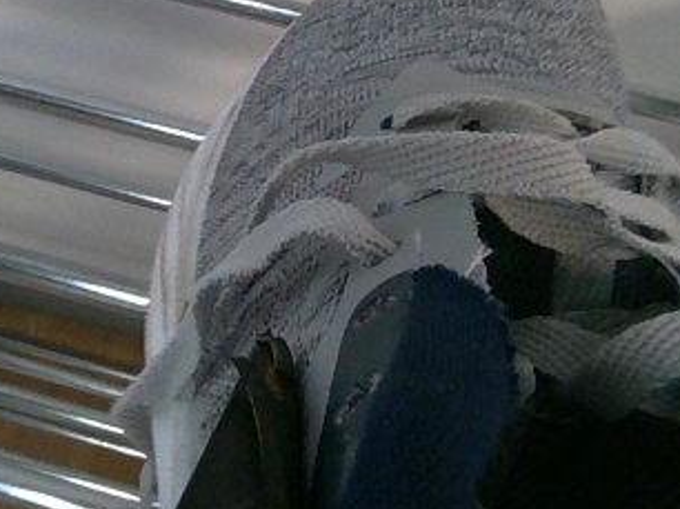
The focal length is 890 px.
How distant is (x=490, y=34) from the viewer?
14.7 centimetres

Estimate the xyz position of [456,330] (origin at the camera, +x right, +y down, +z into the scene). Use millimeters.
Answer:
(8, 5, 69)

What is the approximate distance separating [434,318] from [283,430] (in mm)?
19

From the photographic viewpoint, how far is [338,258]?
9.8 cm

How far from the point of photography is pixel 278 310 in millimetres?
101

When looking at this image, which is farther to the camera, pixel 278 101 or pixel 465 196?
pixel 278 101

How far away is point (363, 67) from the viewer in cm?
14.6

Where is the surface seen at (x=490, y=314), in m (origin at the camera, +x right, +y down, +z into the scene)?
(0.011, 0.004, 0.070)

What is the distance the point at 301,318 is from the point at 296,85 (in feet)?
0.218

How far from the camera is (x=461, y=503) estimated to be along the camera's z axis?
65 mm

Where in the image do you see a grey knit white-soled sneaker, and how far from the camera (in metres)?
(438, 50), 0.144 metres

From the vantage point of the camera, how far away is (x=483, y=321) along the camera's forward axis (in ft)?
0.228

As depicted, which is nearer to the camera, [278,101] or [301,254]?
[301,254]

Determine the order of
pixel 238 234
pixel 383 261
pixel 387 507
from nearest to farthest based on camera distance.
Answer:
1. pixel 387 507
2. pixel 383 261
3. pixel 238 234

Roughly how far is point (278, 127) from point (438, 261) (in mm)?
60

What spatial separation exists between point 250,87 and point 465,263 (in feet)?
0.277

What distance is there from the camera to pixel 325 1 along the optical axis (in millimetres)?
168

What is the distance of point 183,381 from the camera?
114mm
